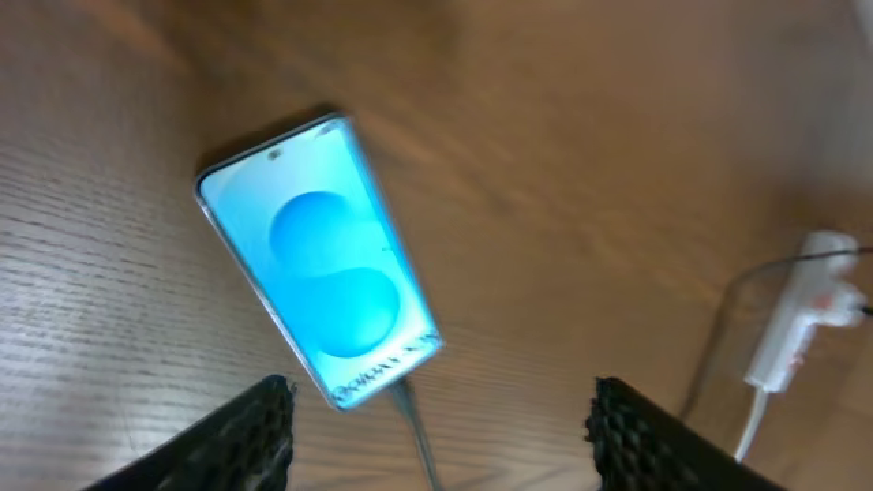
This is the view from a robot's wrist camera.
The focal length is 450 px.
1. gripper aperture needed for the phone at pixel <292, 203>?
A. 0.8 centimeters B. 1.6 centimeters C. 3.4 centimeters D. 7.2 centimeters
D
